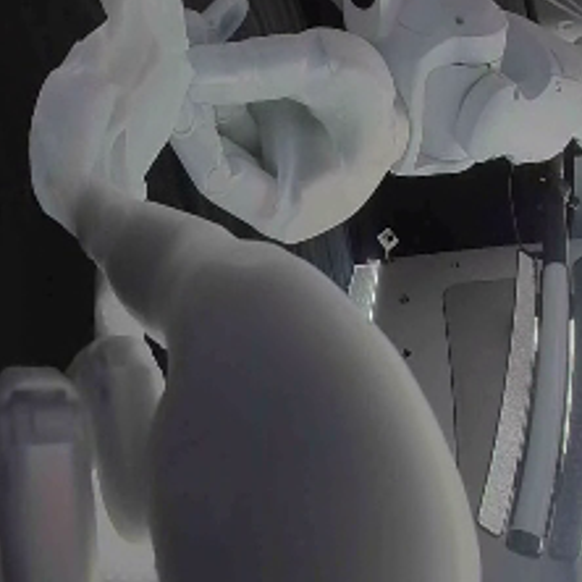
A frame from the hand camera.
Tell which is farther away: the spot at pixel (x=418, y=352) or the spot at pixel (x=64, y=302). The spot at pixel (x=418, y=352).
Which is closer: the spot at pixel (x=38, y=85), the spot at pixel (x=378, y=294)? The spot at pixel (x=38, y=85).
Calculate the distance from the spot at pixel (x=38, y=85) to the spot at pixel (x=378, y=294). 2.15 metres.
